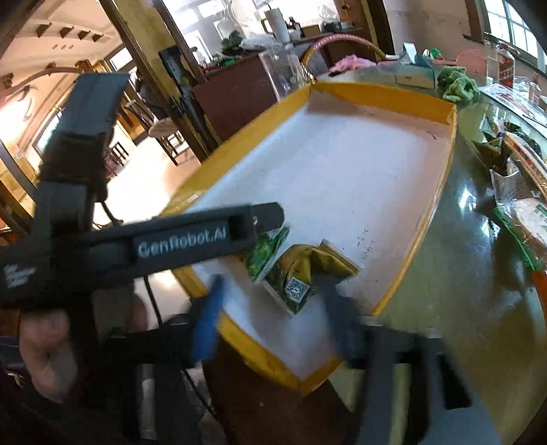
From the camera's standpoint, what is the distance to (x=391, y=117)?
0.222 m

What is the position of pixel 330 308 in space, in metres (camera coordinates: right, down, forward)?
(0.025, 0.037, 0.085)

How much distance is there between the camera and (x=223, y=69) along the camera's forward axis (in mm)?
930

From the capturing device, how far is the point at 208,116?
104.5cm

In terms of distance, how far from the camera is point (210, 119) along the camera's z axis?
3.463 feet

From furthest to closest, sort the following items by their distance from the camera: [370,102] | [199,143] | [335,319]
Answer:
[199,143] → [370,102] → [335,319]

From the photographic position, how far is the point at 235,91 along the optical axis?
1015 mm

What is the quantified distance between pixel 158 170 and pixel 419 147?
9.092 feet

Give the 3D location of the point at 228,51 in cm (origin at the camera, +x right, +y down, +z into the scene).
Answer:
(-26.4, -102.0, 96.6)

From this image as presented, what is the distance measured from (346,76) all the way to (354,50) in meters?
1.091

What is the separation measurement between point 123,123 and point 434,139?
5074 mm

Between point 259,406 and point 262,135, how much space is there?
0.302 metres

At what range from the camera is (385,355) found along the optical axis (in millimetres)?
53

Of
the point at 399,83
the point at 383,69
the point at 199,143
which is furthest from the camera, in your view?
the point at 199,143

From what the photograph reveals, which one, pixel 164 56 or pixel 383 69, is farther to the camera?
pixel 164 56

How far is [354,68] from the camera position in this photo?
18.28 inches

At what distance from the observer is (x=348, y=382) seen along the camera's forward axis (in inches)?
4.77

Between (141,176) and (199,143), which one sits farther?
(141,176)

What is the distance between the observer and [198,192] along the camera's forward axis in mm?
242

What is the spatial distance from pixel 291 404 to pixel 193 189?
238 mm

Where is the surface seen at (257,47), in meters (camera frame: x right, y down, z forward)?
(-0.091, -0.999, 0.930)

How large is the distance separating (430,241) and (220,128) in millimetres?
1166

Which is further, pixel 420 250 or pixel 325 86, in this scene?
pixel 325 86
